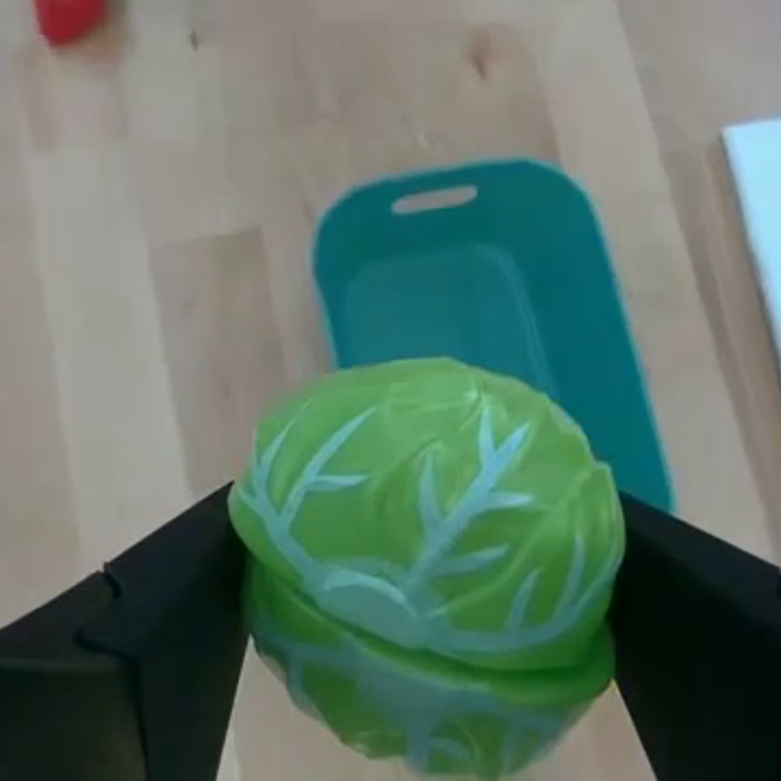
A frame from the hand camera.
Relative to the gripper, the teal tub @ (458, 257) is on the right.
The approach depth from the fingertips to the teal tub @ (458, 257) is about 0.21 meters.
